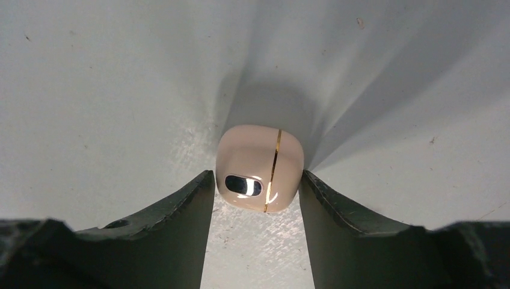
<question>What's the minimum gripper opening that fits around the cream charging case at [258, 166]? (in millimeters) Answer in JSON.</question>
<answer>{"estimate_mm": 44}</answer>
